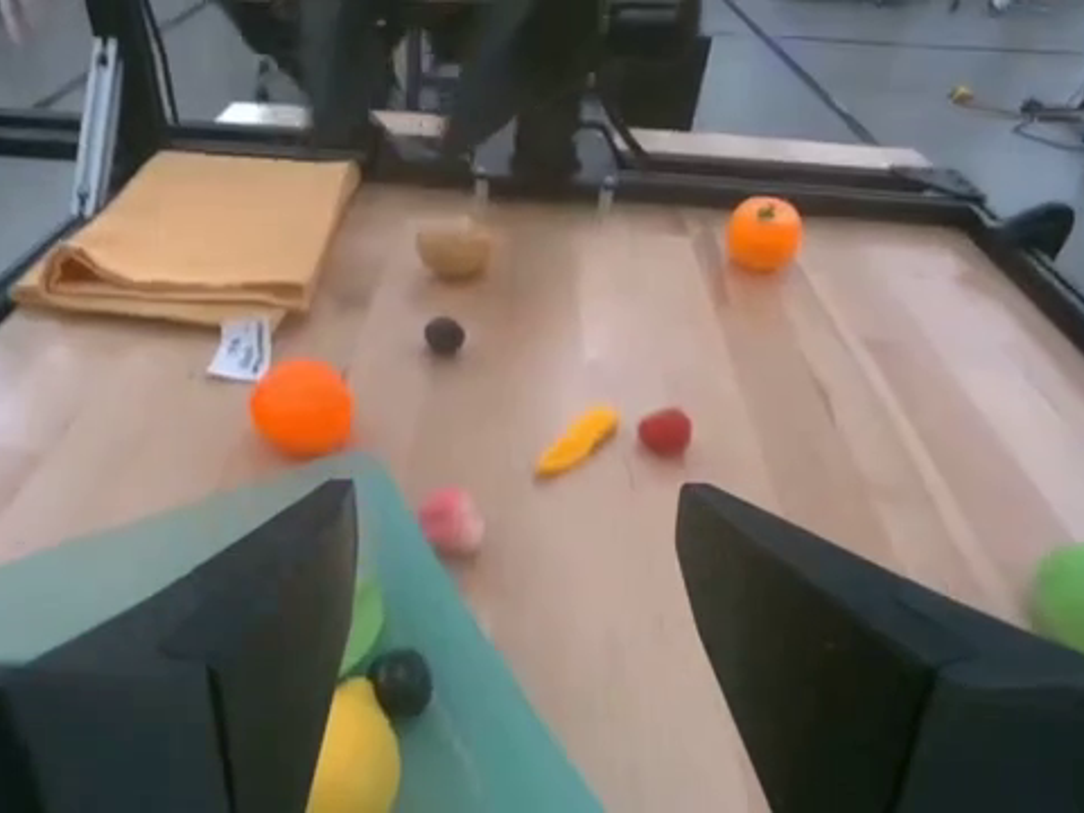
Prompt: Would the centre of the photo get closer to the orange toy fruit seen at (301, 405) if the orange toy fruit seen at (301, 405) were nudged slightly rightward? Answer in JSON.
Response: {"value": "yes"}

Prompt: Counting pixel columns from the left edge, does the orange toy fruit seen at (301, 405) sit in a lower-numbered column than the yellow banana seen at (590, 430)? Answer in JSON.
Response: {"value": "yes"}

